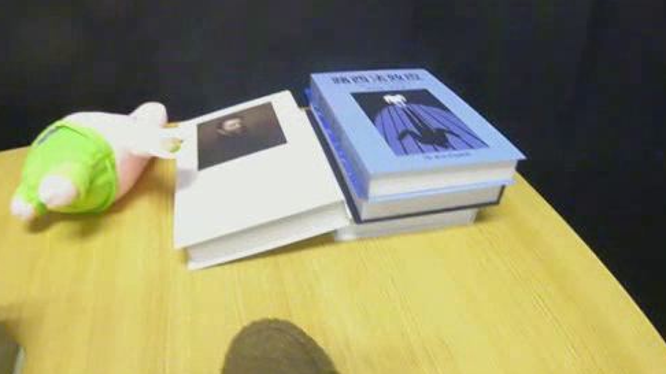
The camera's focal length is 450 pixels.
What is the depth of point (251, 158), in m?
0.47
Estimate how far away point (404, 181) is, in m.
0.38
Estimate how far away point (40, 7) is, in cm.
54.6
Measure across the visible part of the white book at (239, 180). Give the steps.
Physical size: about 16.1 cm
Edges: (175, 199), (325, 156)
Size in the image = sqrt((325 - 175)^2 + (199 - 156)^2) = 156 px
